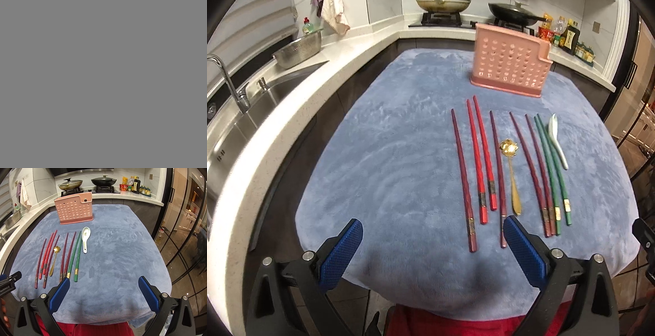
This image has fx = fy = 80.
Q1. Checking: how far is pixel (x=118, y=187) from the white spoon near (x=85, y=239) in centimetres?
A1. Approximately 124.7 cm.

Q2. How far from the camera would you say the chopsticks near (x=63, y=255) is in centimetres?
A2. Approximately 26.8 cm.

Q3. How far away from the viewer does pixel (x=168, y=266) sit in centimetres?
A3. Approximately 111.3 cm.

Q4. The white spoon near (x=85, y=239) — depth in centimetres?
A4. Approximately 31.6 cm.

